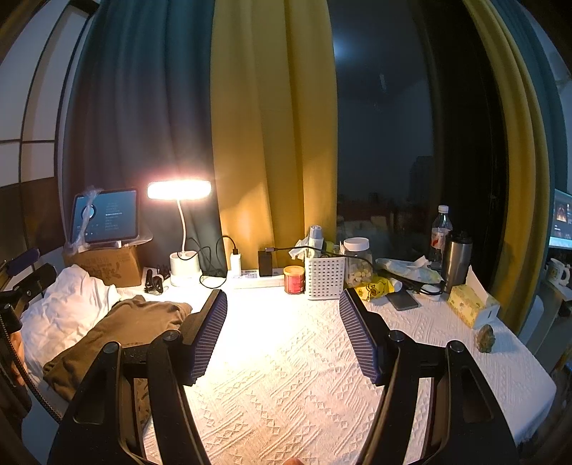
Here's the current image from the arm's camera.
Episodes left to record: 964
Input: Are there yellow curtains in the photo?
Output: Yes, there are.
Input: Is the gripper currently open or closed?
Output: It is open.
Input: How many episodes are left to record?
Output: 964 episodes.
Input: Is point (108,151) less than 14 in away from where the picture was taken?
Output: No.
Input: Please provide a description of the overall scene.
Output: The photo shows an indoor area with a white textured surface in front of a dark window framed by blue and yellow curtains. A lit lamp, a white perforated basket, a bottle and other everyday items are arranged towards the back, while brown and white fabric lies on the left. Black gripper fingers are visible in the foreground.
